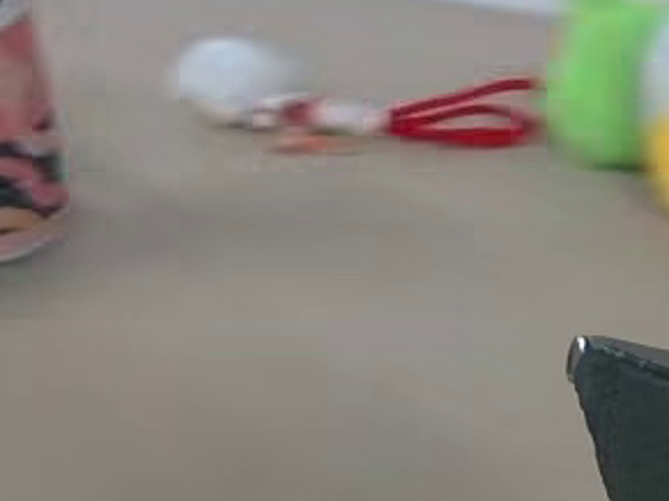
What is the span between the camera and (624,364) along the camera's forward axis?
0.098 m

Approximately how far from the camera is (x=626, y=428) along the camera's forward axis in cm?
9.7

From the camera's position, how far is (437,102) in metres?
0.456

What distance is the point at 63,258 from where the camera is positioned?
36.6 centimetres

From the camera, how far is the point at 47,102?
338 mm

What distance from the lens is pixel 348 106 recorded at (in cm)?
46.5

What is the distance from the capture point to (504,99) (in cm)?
49.8

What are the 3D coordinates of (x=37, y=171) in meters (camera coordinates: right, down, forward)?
(-0.114, -0.031, 0.338)

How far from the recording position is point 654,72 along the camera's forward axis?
383mm

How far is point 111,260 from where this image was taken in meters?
0.364
